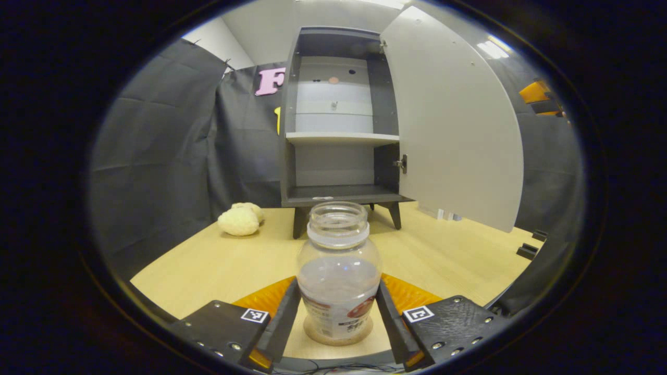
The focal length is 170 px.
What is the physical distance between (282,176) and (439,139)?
1.353 feet

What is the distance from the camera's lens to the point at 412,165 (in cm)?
42.3

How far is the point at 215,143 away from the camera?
0.949 meters

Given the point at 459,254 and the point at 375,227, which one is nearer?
the point at 459,254

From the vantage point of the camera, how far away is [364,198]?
0.475 meters

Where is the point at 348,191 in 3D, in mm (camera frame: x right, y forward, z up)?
(54, 584, -7)

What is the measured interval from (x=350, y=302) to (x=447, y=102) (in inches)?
16.26

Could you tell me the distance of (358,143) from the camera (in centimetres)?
57.8

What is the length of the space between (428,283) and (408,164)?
355mm

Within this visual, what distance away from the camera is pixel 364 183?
0.748 meters

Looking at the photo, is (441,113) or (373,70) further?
(373,70)

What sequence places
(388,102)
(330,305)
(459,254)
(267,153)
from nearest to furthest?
(330,305), (459,254), (388,102), (267,153)

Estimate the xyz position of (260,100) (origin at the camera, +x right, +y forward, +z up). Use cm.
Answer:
(-55.6, 102.5, 78.2)

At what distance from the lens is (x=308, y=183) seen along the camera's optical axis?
706mm

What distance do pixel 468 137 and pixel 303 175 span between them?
607mm

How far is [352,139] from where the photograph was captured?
19.17 inches

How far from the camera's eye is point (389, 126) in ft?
1.848

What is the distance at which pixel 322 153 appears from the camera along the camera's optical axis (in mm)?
686

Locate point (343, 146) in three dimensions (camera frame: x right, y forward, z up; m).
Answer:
(0.043, 0.681, 0.206)

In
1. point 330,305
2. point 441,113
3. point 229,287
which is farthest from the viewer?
point 441,113

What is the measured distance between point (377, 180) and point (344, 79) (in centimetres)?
61.7

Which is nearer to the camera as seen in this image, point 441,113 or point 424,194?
point 441,113

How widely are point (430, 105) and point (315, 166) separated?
1.681 ft
